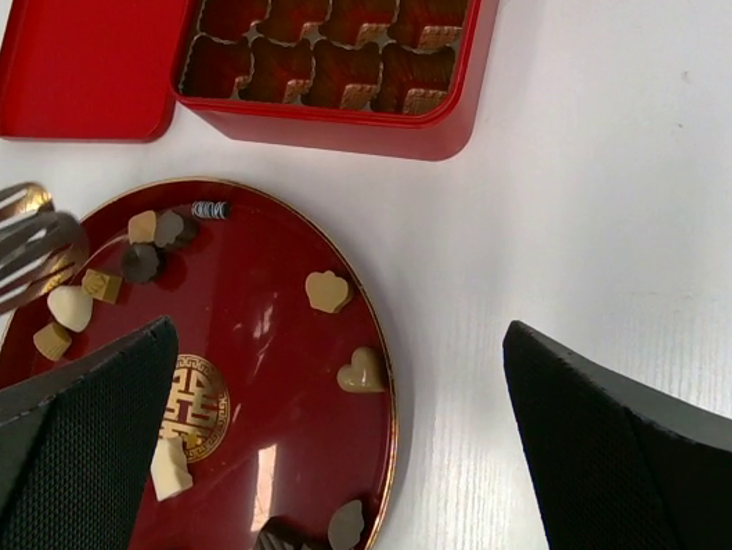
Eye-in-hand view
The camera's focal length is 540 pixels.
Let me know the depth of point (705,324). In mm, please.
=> 278 mm
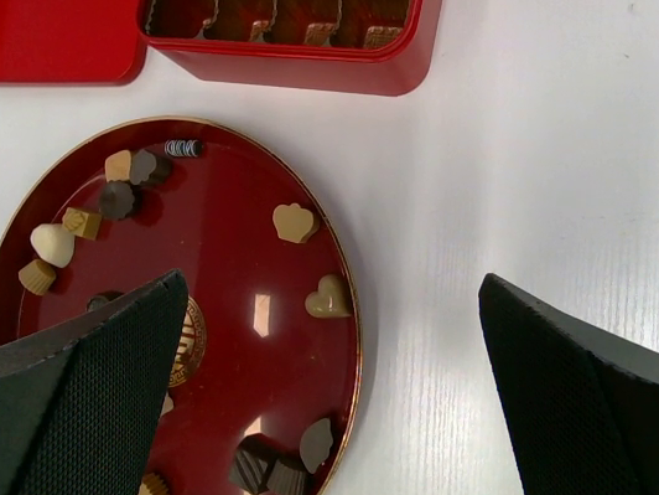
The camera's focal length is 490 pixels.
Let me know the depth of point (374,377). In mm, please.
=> 298 mm
